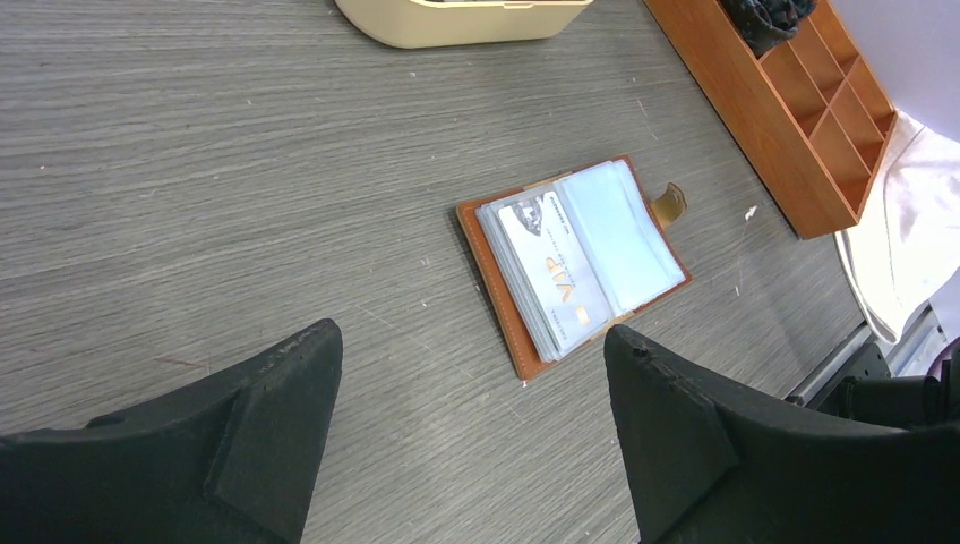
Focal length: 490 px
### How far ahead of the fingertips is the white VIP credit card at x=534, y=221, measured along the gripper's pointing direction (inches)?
4.9 inches from the fingertips.

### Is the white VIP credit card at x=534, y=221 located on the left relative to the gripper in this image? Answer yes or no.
No

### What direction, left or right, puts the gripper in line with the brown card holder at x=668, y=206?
Right for the brown card holder at x=668, y=206.

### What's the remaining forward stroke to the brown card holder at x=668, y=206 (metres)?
Close to 0.180 metres.

